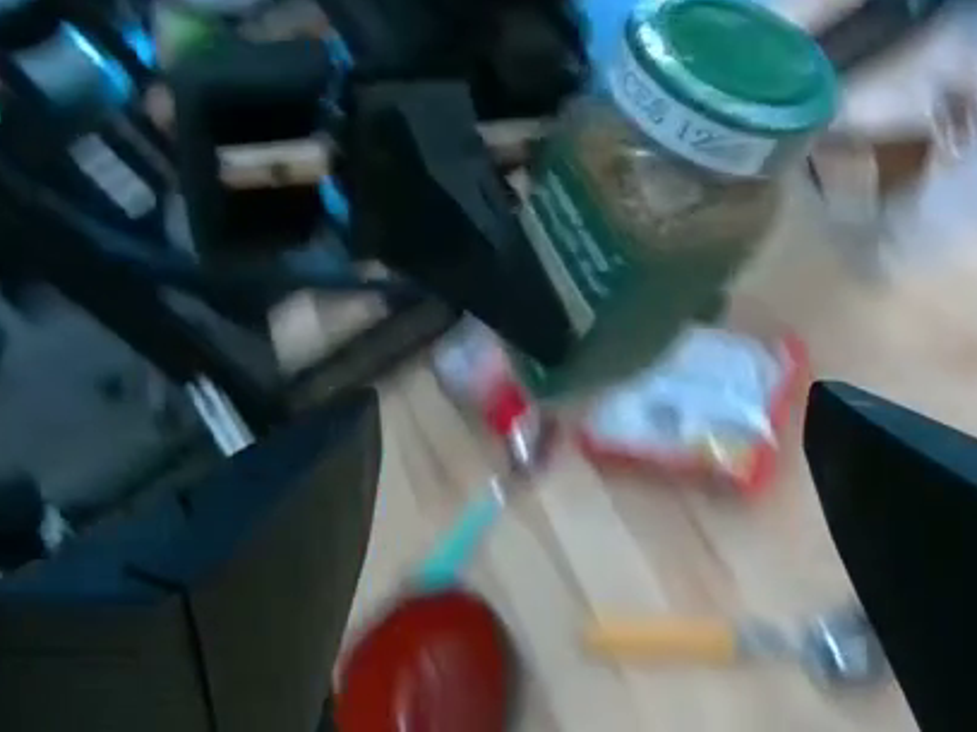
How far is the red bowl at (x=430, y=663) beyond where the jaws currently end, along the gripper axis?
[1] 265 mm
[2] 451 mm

[1]

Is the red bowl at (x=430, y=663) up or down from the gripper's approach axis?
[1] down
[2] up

[1]

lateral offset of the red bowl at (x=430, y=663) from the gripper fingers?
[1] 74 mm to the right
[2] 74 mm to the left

[2]

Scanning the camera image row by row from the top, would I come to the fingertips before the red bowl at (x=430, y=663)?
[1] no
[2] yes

[2]

